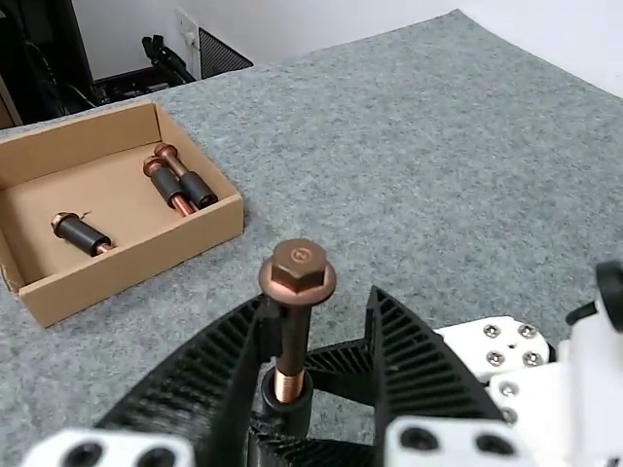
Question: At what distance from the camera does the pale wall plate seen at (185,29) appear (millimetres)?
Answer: 1395 millimetres.

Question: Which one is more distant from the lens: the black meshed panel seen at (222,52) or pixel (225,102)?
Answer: The black meshed panel seen at (222,52).

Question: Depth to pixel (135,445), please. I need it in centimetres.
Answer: 7.3 centimetres.

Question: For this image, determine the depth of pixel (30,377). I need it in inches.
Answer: 11.1 inches.

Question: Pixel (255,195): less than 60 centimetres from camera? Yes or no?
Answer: Yes.

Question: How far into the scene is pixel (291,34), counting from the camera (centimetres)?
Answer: 98.1 centimetres.

